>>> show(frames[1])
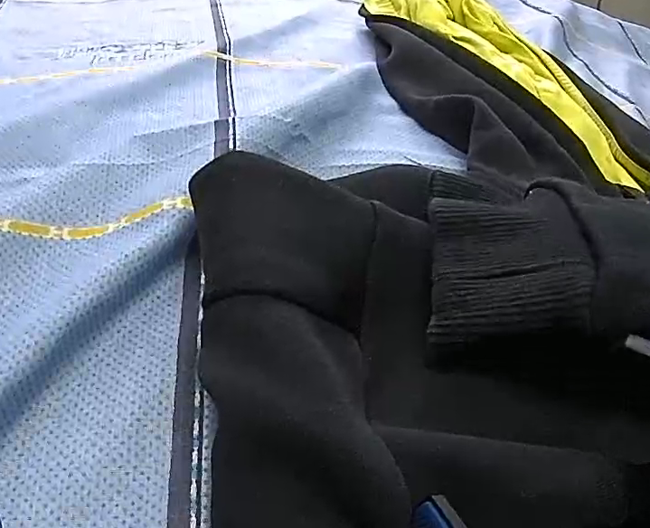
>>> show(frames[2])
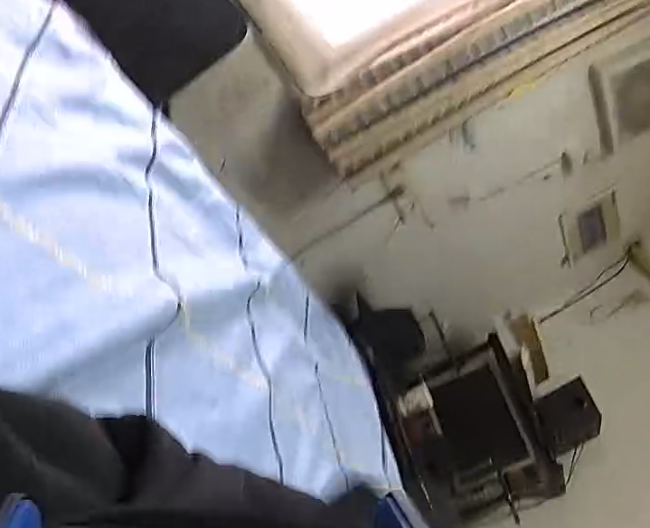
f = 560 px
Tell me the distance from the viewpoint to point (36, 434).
17.3 cm
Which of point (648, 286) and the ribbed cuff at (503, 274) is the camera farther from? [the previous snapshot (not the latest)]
the ribbed cuff at (503, 274)
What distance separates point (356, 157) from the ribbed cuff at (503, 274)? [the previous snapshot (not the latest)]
11.0 cm
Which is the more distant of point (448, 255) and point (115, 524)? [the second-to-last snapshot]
point (448, 255)
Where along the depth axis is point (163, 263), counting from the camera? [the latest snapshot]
44.1 cm
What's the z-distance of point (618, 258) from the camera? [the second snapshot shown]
210.5 cm
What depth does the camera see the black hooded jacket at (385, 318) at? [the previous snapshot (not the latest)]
15.5 cm
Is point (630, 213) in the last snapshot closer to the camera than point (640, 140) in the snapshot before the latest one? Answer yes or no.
no
